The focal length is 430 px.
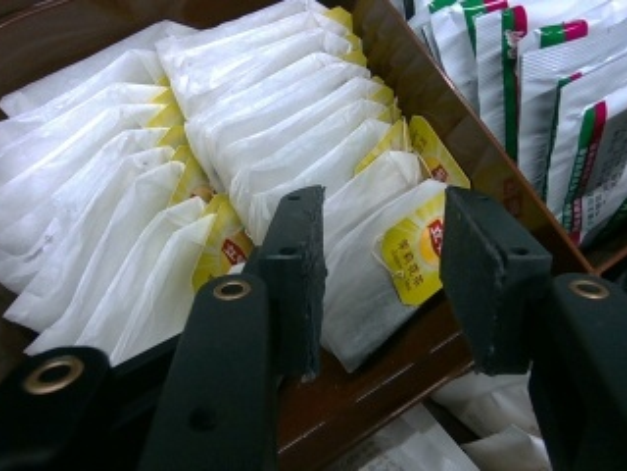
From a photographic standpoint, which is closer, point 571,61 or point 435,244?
point 571,61

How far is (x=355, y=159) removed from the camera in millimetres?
122

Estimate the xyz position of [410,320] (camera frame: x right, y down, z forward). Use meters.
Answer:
(0.031, 0.027, 0.132)

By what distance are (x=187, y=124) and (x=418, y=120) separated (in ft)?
0.226

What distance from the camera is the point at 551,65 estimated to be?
0.102 m

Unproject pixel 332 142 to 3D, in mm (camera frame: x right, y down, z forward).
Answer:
(6, -26, 121)

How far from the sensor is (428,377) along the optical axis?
0.305 feet

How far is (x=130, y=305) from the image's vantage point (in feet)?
0.359

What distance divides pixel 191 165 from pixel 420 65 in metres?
0.073

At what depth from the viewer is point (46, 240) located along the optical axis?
0.369ft

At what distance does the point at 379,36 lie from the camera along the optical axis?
0.131 metres

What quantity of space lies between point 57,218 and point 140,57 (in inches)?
2.01

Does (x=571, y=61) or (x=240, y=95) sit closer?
(x=571, y=61)

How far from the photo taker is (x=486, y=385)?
0.097 m

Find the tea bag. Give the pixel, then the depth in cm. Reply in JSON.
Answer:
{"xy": [385, 260], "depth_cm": 12.1}

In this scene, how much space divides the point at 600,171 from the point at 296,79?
96 mm

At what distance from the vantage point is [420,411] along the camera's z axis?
0.111 m
